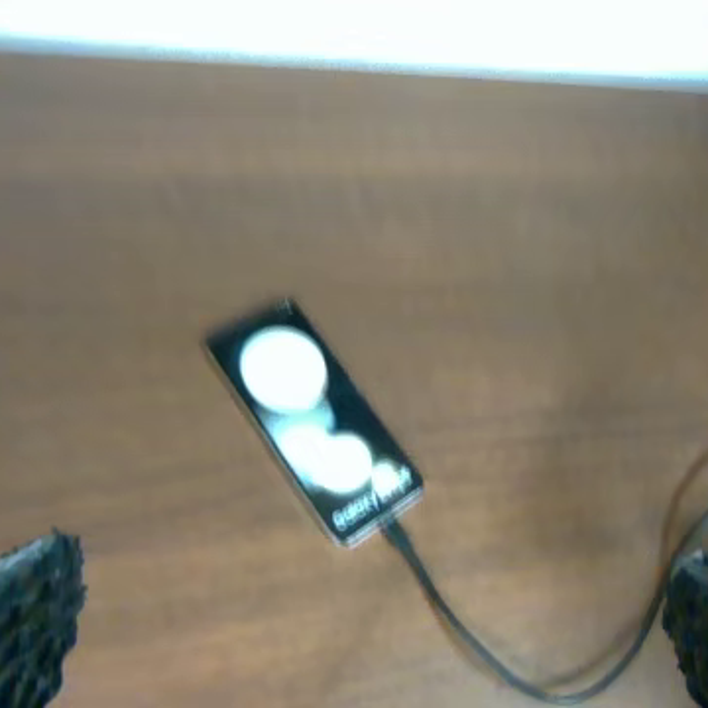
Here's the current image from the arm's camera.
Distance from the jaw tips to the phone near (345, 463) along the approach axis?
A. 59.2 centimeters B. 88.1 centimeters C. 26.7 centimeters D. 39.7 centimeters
C
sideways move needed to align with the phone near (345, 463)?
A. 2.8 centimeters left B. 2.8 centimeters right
A
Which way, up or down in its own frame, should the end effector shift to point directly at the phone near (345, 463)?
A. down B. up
A
